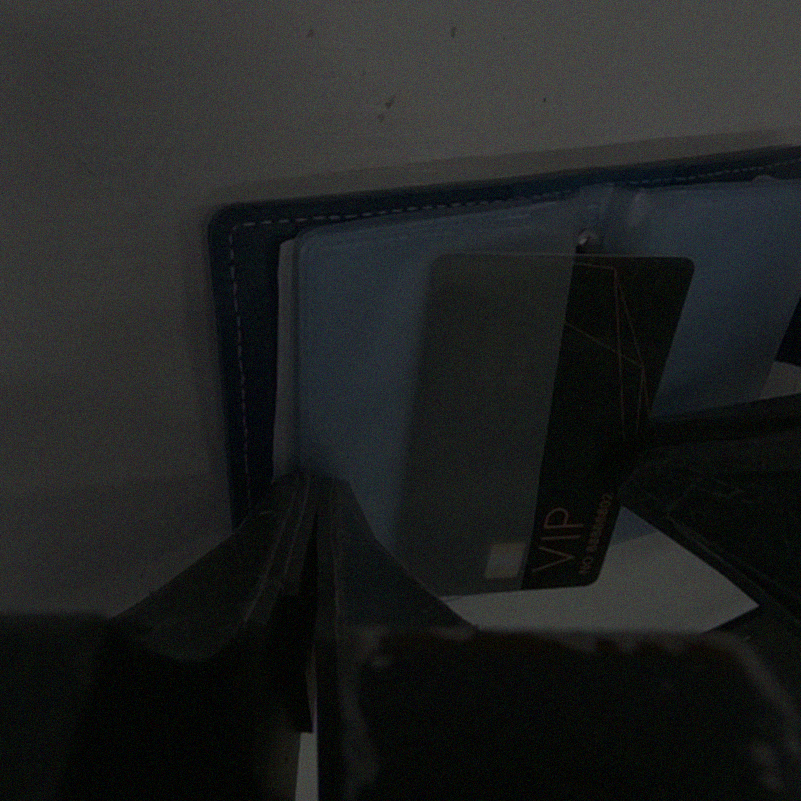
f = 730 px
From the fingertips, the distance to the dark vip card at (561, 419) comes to 0.054 meters.
